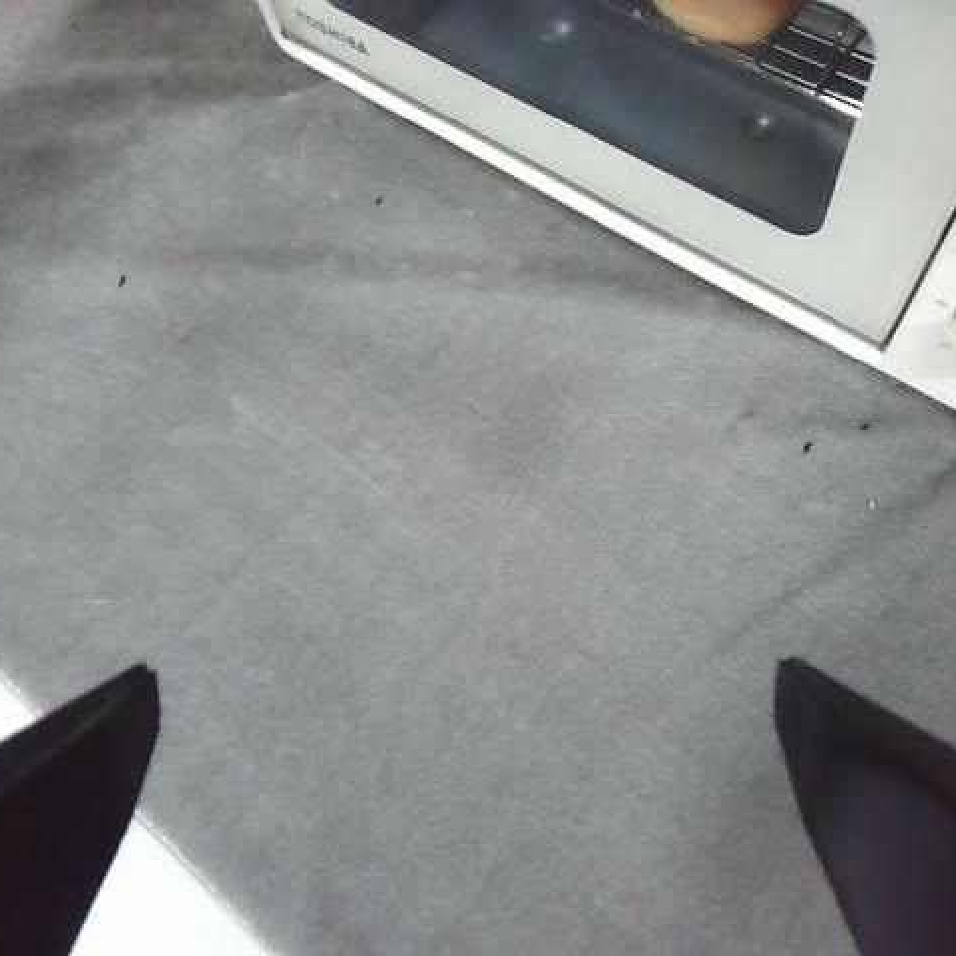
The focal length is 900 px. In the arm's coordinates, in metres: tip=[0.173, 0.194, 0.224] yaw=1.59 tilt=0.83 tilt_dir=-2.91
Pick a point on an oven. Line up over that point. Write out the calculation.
Oven: pixel (929, 140)
Where the gripper would land: (592, 813)
Gap right in the picture ≈ 0.102 m
Gap up in the picture ≈ 0.148 m
Picture right, in the arm's axes = (cos(yaw), sin(yaw)) = (cos(1.59), sin(1.59)) = (-0.019, 1.000)
Picture up, in the arm's axes = (-sin(yaw), cos(yaw)) = (-1.000, -0.019)
Move = gap right × picture right + gap up × picture up = 0.102 × (-0.019, 1.000) + 0.148 × (-1.000, -0.019) = (-0.150, 0.099) m
New position = tip + move = (0.173, 0.194) + (-0.150, 0.099) = (0.023, 0.293) m
Distance to move = √((-0.150)² + 0.099²) = 0.180 m
Lined up before moving (within 0.02 m)? 0.180 ≥ 0.02, so no
